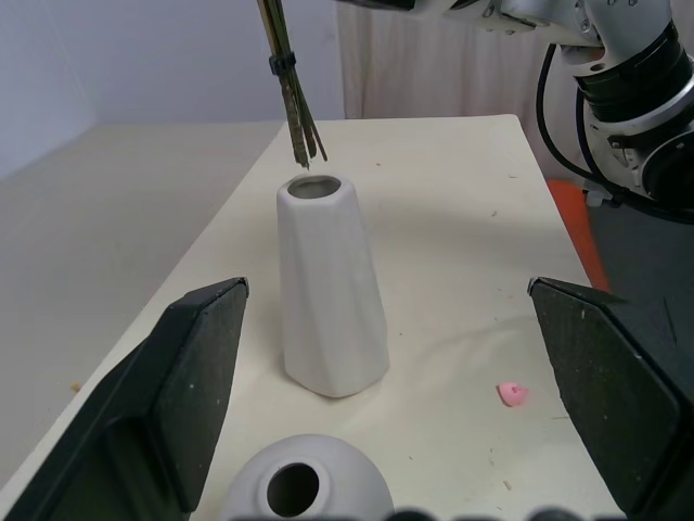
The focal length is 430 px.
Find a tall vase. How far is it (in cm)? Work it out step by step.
Position in the image: (333, 317)
Edges: (323, 175), (339, 396)
Size in the image = sqrt((339 - 323)^2 + (396 - 175)^2) = 222 px
Actual size ≈ 14.2 cm
Depth = focal length * actual size / size in the image = 430 * 14.2 / 222 = 27.5 cm
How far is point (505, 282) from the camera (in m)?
0.37
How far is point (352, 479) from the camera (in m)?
0.16
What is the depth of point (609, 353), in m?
0.07
